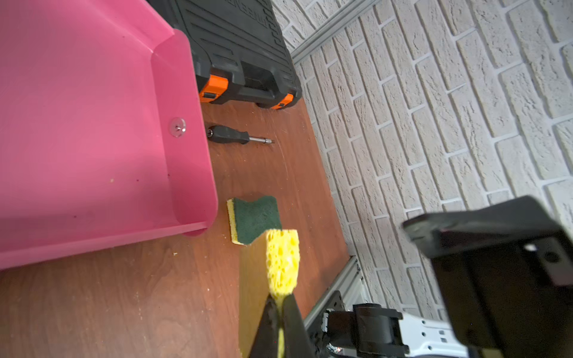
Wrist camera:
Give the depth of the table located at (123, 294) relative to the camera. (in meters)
0.197 meters, roughly.
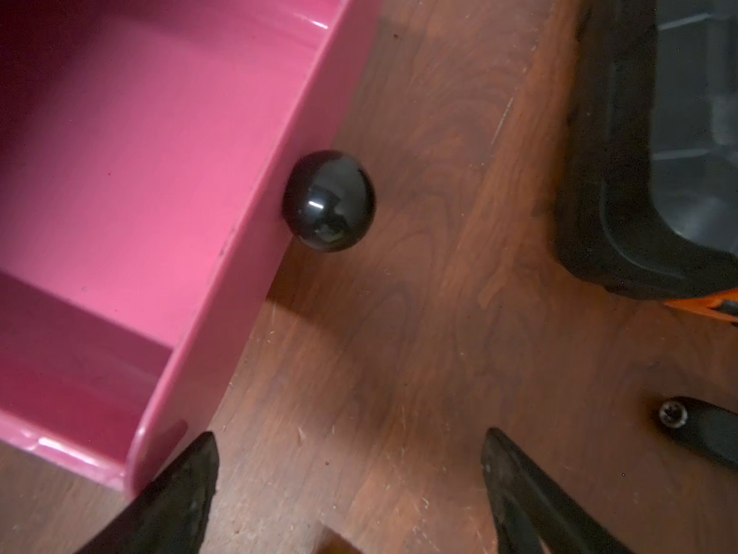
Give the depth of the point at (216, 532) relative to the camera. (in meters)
0.150 meters, roughly.
